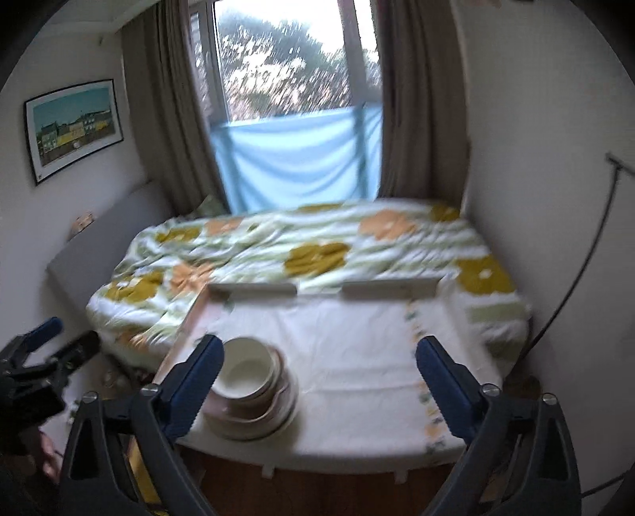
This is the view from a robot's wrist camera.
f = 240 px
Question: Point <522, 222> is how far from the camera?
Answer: 76.3 cm.

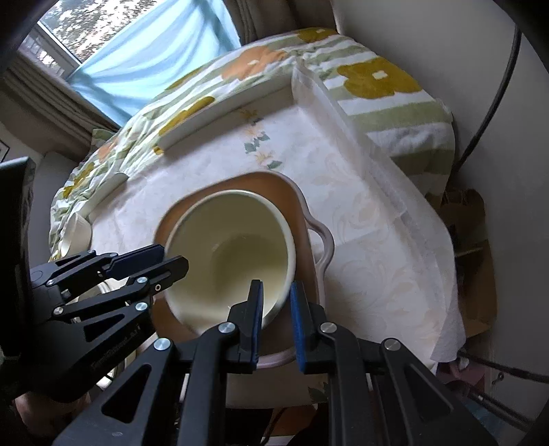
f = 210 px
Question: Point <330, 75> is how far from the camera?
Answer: 53.3 cm.

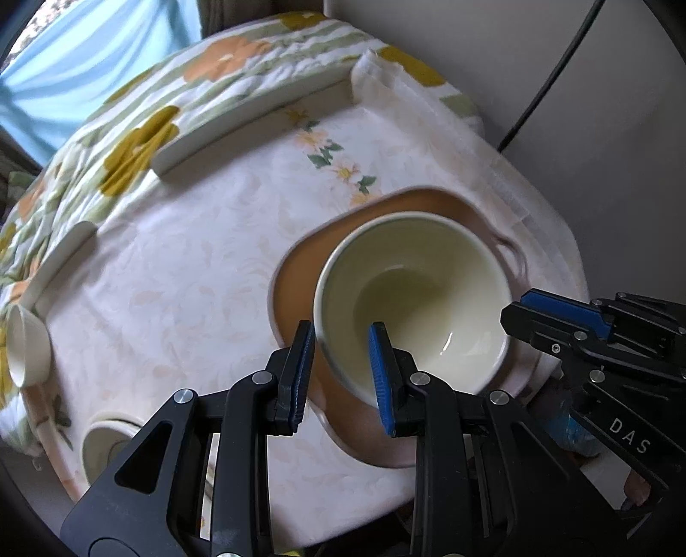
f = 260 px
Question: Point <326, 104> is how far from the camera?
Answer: 26.7 cm.

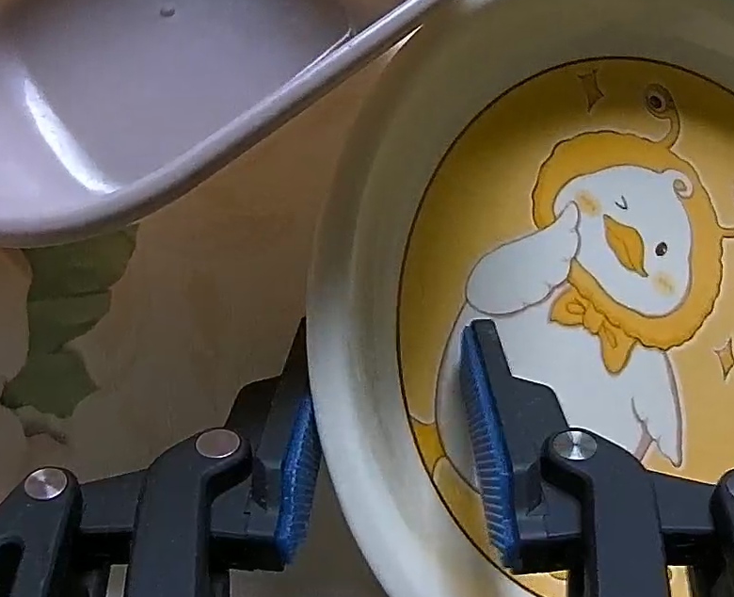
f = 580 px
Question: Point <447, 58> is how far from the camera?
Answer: 11.7 cm.

